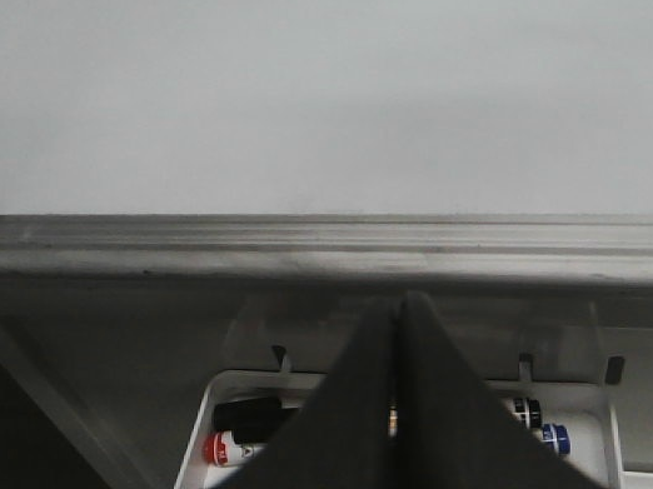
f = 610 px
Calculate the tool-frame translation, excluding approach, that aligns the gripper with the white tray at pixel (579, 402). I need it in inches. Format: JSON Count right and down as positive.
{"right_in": 3.5, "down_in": 5.5}
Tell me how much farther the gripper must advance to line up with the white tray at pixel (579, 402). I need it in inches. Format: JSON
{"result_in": 5.7}
